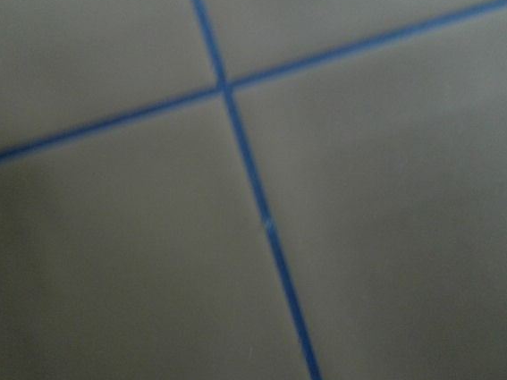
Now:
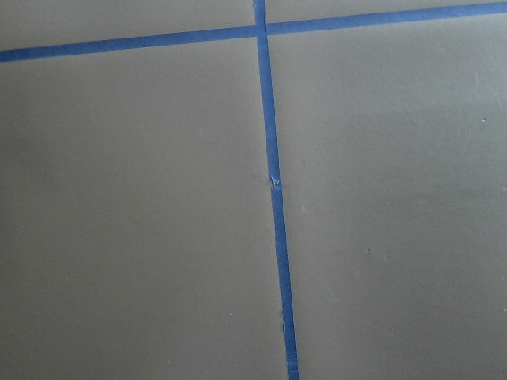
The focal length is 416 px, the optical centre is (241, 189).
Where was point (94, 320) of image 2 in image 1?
out of view
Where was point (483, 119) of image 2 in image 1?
[460, 128]
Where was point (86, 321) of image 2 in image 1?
out of view
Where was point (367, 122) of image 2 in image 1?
[344, 154]
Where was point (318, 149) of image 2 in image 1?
[302, 190]
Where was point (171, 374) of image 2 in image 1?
out of view
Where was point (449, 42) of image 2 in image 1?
[410, 61]
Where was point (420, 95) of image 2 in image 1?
[391, 118]
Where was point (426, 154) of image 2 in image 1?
[409, 173]
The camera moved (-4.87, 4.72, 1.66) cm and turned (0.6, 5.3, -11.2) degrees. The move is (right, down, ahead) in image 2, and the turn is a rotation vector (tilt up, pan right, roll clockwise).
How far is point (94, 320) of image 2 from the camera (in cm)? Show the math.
In image 1: out of view, so can't triangulate
Estimated depth ~ 37.4 cm
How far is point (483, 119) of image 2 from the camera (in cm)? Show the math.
In image 1: (460, 128)
Lens distortion: small
Without the rotation = (460, 128) rotated by (-0.6, -5.3, 11.2) degrees = (420, 173)
Parallax in x = 420 - 483 = -63 px
Pixels from centre = 420 - 241 = 179 px
Depth = (focal length * move right - pixels from centre * move ahead) / parallax = (416 * (-4.87) - 179 * 1.66) / (-63) = (-2025.92 - 297.14) / (-63) = -2323.06 / (-63) = 36.9 cm
